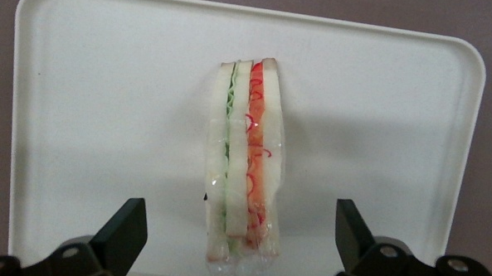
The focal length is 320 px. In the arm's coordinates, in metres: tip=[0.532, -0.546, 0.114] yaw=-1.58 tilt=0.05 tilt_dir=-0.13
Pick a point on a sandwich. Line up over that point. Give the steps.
Sandwich: pixel (243, 167)
Going straight down, the gripper lands at: (247, 175)
Gap right in the picture ≈ -0.003 m
Gap up in the picture ≈ 0.004 m
Picture right, in the arm's axes = (cos(yaw), sin(yaw)) = (cos(-1.58), sin(-1.58)) = (-0.009, -1.000)
Picture up, in the arm's axes = (-sin(yaw), cos(yaw)) = (1.000, -0.009)
Move = gap right * picture right + gap up * picture up = -0.003 * (-0.009, -1.000) + 0.004 * (1.000, -0.009) = (0.004, 0.003) m
New position = tip + move = (0.532, -0.546) + (0.004, 0.003) = (0.536, -0.543) m
Distance to move = sqrt(0.004^2 + 0.003^2) = 0.005 m
Lined up before moving (within 0.02 m)? 0.005 < 0.02, so yes
